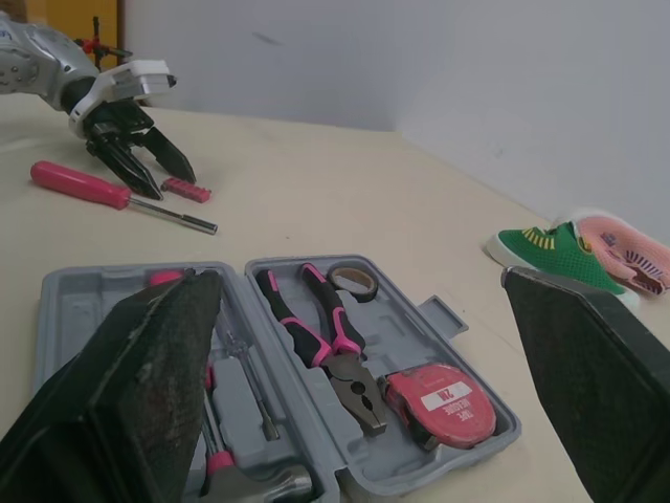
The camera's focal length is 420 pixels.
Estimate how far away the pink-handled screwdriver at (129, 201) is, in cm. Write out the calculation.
Actual size ~ 16.9 cm
Endpoints: (32, 169), (215, 230)
Size in the image = sqrt((215 - 32)**2 + (230 - 169)**2) = 193 px
Depth = focal length * actual size / size in the image = 420 * 16.9 / 193 = 36.8 cm
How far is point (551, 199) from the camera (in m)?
0.690
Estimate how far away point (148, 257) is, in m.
0.323
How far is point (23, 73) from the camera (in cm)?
38.4
